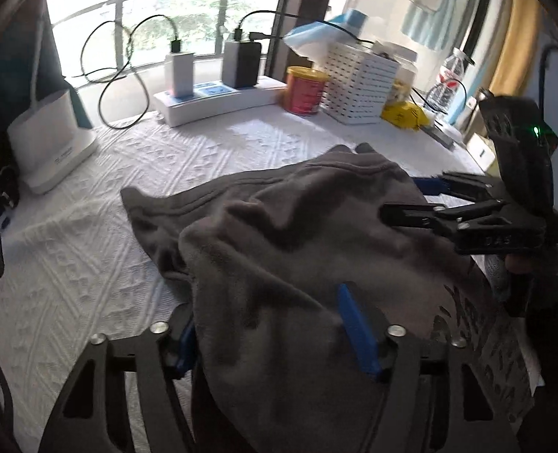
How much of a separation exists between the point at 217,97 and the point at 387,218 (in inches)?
9.10

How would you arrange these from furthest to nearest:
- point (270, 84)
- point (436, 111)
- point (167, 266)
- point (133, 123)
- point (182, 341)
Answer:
point (436, 111), point (270, 84), point (133, 123), point (167, 266), point (182, 341)

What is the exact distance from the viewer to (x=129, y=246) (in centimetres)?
12.5

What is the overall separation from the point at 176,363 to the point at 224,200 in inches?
4.20

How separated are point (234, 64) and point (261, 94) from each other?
6.0 centimetres

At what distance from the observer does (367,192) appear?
0.169m

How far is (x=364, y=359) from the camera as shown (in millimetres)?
66

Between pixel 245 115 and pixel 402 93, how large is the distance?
10.54 inches

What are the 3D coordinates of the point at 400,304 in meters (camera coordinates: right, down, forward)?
(0.074, 0.047, 0.117)

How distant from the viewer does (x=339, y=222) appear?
148 millimetres

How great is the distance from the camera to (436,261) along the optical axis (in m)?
0.141

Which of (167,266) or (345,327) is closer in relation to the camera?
(345,327)

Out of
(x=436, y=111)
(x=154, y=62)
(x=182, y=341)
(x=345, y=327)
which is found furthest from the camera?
(x=154, y=62)

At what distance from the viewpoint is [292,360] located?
0.286ft

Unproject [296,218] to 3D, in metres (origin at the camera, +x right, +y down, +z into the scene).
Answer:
(0.011, -0.005, 0.138)

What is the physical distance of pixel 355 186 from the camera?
16.6 cm

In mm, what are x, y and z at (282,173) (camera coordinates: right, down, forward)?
(3, -41, 170)

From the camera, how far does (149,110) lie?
0.244 metres

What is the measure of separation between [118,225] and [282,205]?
0.384 feet

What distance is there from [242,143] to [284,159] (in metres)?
0.047

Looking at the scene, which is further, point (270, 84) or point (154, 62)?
point (154, 62)

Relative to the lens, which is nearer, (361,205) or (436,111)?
(361,205)

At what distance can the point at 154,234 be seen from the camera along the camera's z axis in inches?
4.84
